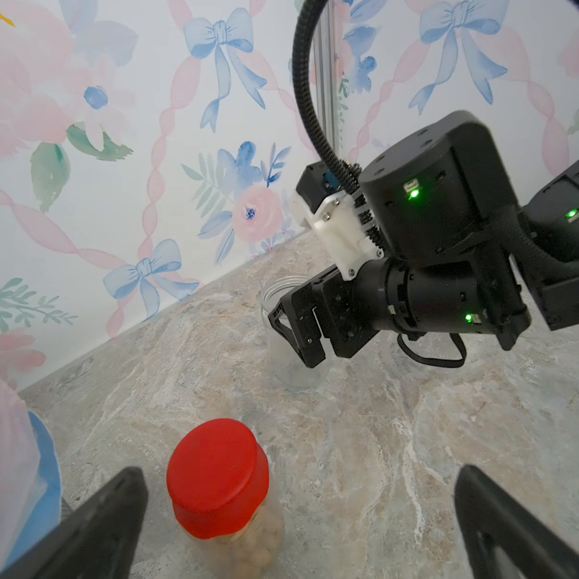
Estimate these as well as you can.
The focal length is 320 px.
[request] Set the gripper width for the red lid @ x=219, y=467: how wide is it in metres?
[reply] Approximately 0.067 m
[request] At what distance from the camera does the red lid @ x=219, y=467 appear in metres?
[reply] Approximately 0.222 m
